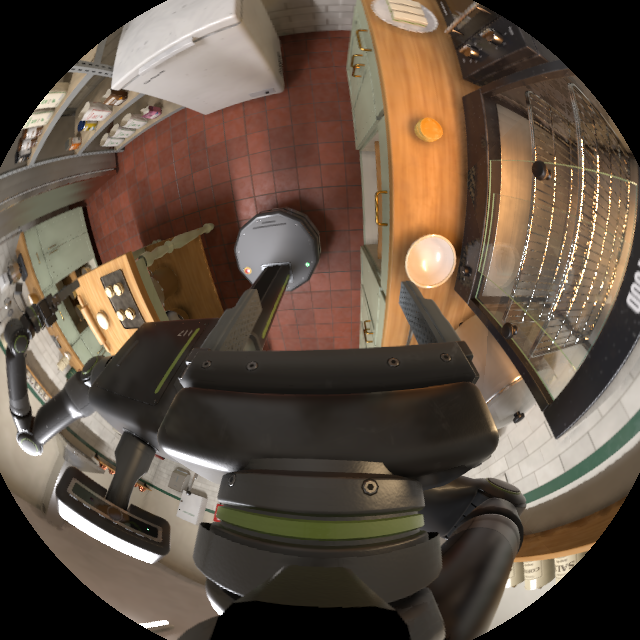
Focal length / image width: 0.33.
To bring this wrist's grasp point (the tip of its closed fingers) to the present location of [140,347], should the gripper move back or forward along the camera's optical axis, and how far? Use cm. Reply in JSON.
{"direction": "forward", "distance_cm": 15.8}

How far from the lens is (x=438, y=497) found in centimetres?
14.1

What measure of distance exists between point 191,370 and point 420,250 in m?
0.56

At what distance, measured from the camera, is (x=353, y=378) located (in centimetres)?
6.6

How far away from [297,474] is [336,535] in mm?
15

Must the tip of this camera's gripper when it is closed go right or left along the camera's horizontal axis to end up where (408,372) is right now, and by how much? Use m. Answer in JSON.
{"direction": "right", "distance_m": 0.023}

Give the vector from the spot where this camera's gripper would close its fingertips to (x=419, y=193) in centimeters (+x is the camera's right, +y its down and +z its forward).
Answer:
(23.4, -28.7, 25.2)

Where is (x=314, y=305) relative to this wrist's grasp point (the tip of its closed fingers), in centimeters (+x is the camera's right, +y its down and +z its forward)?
(-5.0, -9.4, 150.4)

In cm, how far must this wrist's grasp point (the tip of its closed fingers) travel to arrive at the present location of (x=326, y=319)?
157.6

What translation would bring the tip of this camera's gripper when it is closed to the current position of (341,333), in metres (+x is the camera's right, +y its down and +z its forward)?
(0.177, 0.134, 1.651)

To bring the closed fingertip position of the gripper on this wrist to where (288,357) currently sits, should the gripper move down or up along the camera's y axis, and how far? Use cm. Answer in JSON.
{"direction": "down", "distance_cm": 3.3}

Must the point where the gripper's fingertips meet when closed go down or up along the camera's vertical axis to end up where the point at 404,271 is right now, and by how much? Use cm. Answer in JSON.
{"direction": "up", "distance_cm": 11.2}

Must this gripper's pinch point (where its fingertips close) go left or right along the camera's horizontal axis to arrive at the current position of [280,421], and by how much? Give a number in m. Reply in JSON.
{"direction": "left", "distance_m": 0.018}

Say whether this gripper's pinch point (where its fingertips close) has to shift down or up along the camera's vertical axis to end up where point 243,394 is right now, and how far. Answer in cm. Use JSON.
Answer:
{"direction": "down", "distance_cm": 4.3}

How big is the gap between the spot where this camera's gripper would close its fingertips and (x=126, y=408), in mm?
333

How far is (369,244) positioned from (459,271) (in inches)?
32.33

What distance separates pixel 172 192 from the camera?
1.14 metres

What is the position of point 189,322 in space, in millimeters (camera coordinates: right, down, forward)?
(-267, 5, 381)

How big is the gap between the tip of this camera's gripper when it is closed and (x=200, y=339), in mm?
277

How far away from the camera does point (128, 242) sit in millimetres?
1340
